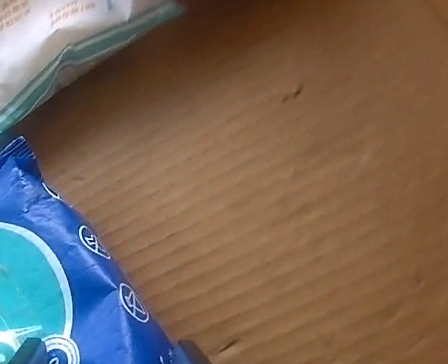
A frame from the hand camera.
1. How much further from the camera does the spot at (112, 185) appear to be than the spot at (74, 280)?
It's 7.4 centimetres deeper.
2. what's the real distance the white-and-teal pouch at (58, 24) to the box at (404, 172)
About 14.9 centimetres apart.
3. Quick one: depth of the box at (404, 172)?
Its depth is about 17.8 centimetres.
